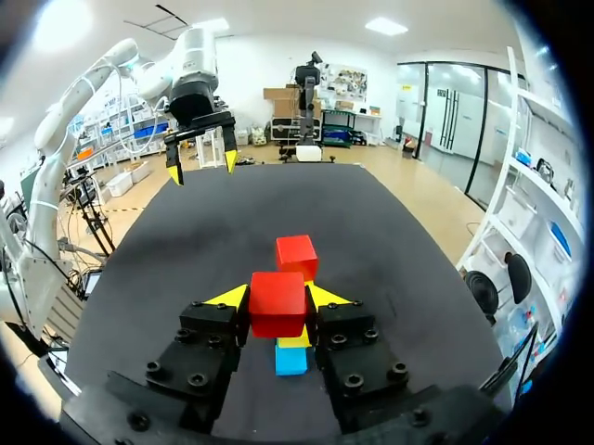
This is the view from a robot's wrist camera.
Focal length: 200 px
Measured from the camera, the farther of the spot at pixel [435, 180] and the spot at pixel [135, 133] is the spot at pixel [135, 133].
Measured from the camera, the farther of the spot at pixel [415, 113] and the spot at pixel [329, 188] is the spot at pixel [415, 113].
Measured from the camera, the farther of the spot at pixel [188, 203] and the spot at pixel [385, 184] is the spot at pixel [385, 184].
